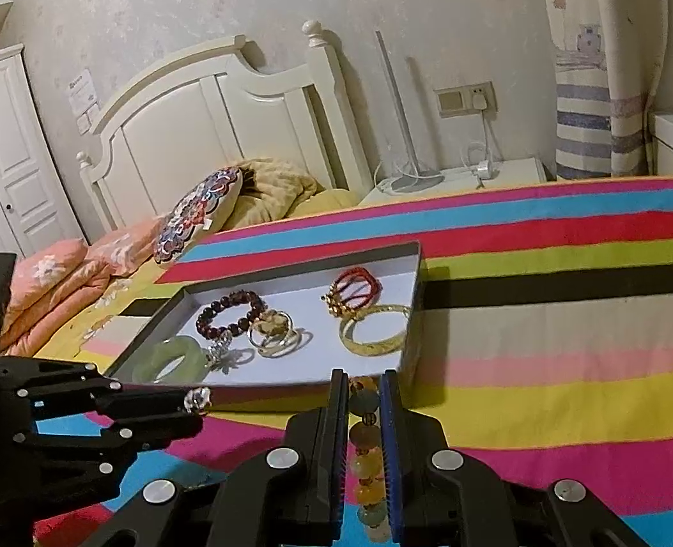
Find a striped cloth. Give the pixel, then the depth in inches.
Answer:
(613,376), 7.4 in
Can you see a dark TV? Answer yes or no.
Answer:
No
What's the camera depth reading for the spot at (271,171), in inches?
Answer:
49.6
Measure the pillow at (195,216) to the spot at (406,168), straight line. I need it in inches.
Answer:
25.6
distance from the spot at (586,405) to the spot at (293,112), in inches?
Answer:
48.8
